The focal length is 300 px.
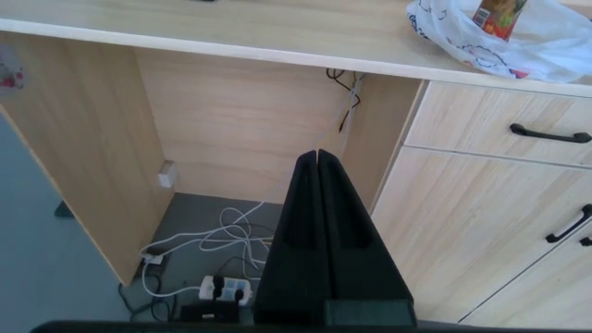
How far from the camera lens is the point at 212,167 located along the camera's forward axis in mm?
1270

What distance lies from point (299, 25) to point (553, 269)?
2.845 feet

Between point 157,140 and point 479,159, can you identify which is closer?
point 479,159

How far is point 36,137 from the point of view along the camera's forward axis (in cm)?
66.3

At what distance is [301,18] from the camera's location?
1.821 feet

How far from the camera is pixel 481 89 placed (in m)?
0.473

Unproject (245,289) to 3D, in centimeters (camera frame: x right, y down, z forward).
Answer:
(-20.8, 42.5, 111.5)

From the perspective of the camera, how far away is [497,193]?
2.055 feet

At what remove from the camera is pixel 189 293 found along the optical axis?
43.41 inches

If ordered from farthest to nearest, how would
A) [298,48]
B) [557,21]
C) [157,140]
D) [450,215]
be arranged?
[157,140], [450,215], [557,21], [298,48]

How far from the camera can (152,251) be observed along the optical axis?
120.2 cm

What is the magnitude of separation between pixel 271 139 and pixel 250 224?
1.298 ft

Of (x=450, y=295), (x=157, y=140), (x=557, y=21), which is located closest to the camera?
(x=557, y=21)

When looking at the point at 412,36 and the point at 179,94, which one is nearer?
the point at 412,36

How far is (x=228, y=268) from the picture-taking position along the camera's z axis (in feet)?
3.869

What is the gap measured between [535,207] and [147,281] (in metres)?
1.202

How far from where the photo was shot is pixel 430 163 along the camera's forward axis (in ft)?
1.898

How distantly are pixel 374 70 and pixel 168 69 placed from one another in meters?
0.776

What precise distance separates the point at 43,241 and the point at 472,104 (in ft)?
4.938

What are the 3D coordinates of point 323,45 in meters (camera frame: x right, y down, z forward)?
(0.032, -0.197, 0.477)

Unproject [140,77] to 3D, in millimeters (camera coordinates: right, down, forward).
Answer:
(-535, -313, 996)

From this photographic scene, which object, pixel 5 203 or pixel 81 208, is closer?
pixel 81 208

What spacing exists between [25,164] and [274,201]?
1.186 m
